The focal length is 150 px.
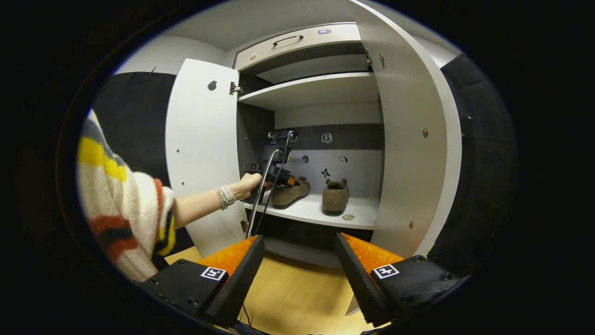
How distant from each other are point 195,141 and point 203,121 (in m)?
0.073

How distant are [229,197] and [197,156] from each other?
0.600 ft

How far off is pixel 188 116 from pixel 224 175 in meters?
0.256

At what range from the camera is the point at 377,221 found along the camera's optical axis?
314mm

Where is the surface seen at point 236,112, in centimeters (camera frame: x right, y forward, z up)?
(-23.1, 48.3, 24.7)

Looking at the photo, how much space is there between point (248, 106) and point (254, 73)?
18.6 centimetres

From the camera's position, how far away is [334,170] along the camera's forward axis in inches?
25.18

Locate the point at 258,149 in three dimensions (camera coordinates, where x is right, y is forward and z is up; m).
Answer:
(-0.171, 0.623, 0.106)

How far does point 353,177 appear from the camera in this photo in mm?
610

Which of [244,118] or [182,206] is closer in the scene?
[182,206]

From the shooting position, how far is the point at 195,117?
331mm

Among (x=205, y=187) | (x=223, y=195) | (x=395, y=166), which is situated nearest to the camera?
(x=395, y=166)

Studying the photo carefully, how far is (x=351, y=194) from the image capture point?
1.990 feet

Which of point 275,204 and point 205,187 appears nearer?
point 205,187

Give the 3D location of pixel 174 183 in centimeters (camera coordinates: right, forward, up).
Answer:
(-33.2, 29.3, -3.7)

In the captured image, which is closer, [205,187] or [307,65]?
[205,187]

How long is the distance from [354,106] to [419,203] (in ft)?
1.871

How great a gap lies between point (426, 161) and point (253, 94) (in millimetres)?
536

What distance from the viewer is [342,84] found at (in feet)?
1.227

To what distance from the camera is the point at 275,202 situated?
1.631ft

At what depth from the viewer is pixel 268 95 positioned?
1.502 ft

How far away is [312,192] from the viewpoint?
650mm

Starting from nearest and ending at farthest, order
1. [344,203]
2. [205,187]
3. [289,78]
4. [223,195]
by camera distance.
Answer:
[223,195] → [205,187] → [344,203] → [289,78]
